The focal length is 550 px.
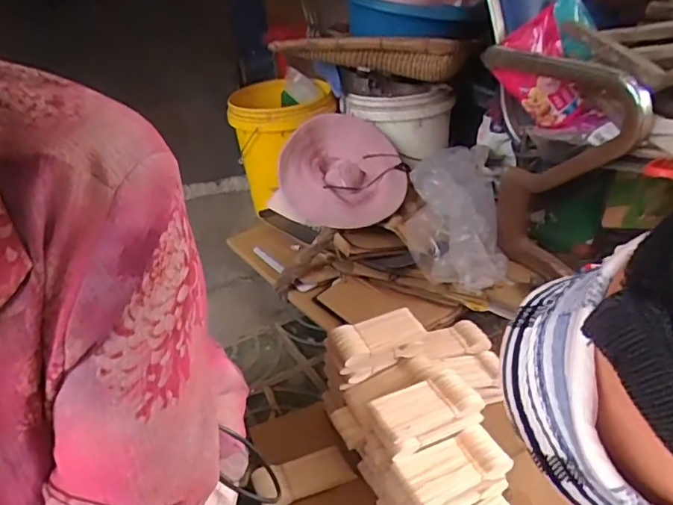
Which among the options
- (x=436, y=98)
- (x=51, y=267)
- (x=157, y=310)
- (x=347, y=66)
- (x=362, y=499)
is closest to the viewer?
(x=51, y=267)

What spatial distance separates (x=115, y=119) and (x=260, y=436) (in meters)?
0.819

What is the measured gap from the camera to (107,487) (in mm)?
328

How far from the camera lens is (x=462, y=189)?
1.262m

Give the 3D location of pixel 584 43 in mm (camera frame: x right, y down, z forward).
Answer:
(471, -396, 1036)

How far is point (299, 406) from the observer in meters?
1.070

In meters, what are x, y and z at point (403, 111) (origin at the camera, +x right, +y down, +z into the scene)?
(0.168, -0.353, 1.371)

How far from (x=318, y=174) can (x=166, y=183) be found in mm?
966

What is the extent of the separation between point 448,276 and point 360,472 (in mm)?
465

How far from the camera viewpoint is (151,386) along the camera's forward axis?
1.111 feet

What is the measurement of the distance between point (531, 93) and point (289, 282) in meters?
0.655

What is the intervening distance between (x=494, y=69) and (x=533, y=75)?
7.6cm

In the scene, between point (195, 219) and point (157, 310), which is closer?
point (157, 310)

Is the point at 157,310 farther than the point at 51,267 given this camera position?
Yes

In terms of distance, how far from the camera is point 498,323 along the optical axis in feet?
3.991

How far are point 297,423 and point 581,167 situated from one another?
0.707 meters

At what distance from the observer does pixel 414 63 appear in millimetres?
1148

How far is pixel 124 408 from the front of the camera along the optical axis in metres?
0.331

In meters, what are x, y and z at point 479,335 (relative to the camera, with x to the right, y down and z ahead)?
(0.281, 0.164, 1.075)

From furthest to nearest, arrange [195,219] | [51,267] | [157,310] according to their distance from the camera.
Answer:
[195,219], [157,310], [51,267]

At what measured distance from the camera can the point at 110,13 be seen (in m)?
1.437

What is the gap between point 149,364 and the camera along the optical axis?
1.107 ft

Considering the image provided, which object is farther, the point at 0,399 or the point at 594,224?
the point at 594,224
